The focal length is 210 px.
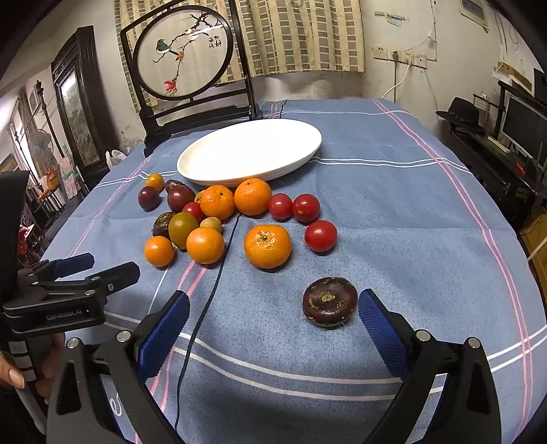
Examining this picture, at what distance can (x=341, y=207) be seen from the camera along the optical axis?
239 millimetres

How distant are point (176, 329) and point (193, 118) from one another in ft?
1.974

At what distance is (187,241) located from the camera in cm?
20.0

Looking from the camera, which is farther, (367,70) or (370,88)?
(370,88)

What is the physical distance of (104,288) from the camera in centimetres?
10.4

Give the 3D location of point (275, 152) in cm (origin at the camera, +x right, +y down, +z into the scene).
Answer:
(0.1, -14.2, 35.5)

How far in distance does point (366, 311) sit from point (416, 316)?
0.077m

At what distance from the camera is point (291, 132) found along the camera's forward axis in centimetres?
39.0

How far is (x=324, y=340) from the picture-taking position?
14.1 centimetres

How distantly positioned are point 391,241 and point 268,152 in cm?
26.2

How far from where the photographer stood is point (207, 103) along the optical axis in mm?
1089

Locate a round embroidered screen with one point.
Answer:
(184, 55)

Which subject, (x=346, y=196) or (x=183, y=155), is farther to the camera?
(x=183, y=155)

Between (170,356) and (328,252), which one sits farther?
(328,252)

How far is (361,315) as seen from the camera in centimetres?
10.7

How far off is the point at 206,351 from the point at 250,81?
22.10 inches

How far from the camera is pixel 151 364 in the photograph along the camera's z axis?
0.195 feet

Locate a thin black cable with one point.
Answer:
(217, 280)

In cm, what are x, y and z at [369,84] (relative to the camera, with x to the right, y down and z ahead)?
(52.5, -82.3, 87.2)
